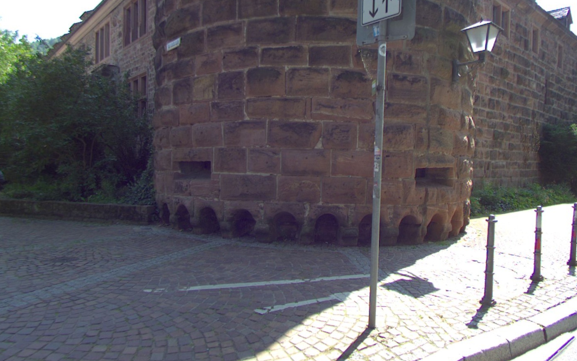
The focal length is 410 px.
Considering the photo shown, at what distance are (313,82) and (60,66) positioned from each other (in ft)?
20.9

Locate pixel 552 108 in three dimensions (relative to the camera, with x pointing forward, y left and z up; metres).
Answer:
(21.50, -13.78, 3.63)

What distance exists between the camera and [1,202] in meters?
9.05

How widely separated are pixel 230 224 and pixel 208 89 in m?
2.33

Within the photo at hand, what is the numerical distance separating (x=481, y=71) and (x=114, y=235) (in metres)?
14.5

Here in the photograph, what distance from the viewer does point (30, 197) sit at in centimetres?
1005

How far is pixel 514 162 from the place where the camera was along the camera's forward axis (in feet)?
59.9

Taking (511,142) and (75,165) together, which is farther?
(511,142)

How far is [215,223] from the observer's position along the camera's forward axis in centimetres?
761

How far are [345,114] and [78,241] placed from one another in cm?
485

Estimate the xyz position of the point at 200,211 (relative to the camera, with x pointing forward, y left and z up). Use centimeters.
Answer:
(733, 159, -53)

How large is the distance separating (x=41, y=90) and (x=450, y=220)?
951 cm

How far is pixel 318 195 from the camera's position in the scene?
665 centimetres

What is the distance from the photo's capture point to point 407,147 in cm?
686

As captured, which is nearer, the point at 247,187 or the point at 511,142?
the point at 247,187

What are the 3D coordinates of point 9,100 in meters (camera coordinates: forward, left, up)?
(9.94, 6.93, 1.91)

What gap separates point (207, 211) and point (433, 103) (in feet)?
14.4

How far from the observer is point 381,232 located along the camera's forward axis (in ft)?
22.9

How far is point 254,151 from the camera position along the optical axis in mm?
6752

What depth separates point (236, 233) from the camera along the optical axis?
7.14 metres

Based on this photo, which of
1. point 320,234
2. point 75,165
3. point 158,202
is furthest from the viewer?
point 75,165

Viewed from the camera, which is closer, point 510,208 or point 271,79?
point 271,79

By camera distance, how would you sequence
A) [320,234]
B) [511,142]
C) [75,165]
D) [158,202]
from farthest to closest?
[511,142] → [75,165] → [158,202] → [320,234]
